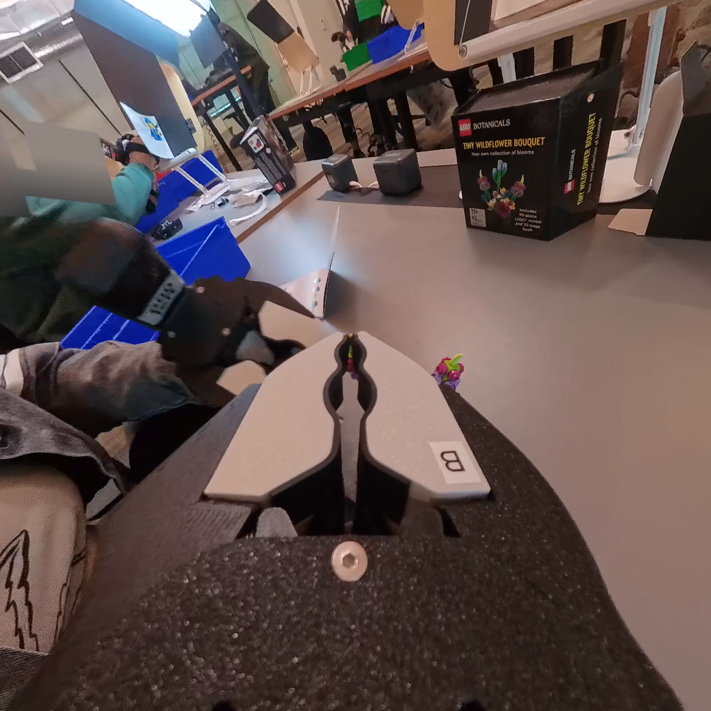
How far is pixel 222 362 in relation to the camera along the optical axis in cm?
22.4

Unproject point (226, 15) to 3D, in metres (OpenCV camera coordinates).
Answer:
(-2.085, -5.505, 4.833)

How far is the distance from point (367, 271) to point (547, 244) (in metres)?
0.223

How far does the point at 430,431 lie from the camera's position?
0.079 meters

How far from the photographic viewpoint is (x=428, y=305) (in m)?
0.343

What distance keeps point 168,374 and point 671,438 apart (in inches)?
15.78

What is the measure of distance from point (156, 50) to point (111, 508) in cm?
122.3

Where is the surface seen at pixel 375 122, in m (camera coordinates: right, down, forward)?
(0.154, -1.784, 2.280)

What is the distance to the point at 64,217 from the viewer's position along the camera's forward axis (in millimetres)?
734

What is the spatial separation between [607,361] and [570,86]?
231 mm

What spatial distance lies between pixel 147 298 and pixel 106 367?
0.197 meters

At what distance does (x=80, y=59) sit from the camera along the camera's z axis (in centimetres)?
437.8

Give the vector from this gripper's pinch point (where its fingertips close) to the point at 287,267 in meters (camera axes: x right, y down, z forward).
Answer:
(-0.124, -0.154, 0.405)

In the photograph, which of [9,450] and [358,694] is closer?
[358,694]

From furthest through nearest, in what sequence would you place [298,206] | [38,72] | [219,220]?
[38,72], [298,206], [219,220]

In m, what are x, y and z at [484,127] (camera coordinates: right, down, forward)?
(0.130, -0.229, 0.299)

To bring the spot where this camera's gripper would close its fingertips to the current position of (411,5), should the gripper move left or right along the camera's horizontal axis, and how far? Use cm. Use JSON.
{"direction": "right", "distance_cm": 28.6}

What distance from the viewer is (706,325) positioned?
21.7cm

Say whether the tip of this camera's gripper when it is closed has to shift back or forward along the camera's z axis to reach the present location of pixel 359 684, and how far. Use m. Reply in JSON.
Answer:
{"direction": "back", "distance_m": 0.106}

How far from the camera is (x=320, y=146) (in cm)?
304.3

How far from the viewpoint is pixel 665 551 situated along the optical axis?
6.20 inches

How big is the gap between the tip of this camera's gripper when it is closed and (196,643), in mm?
116

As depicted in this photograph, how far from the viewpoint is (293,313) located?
0.224 meters

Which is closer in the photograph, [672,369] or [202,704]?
[202,704]

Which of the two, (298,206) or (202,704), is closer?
(202,704)

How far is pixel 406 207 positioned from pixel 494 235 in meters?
0.194

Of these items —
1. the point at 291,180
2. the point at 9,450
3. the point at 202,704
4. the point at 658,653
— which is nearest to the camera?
the point at 202,704
